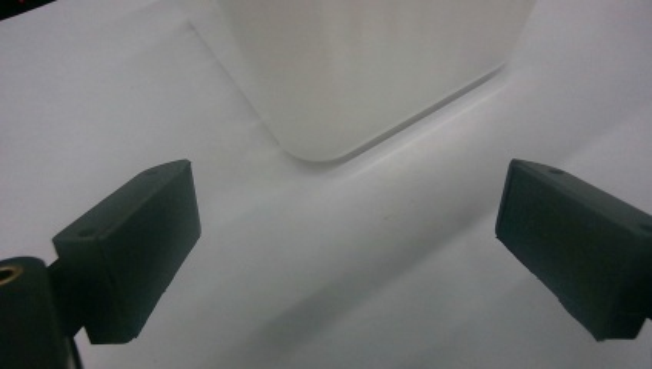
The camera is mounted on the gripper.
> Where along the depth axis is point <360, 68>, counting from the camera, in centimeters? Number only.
11.0
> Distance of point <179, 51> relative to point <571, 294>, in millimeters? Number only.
255
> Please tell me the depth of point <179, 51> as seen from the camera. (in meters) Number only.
0.234
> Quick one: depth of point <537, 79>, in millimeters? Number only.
164
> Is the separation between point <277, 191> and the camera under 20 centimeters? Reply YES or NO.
YES
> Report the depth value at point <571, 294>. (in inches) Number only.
2.3
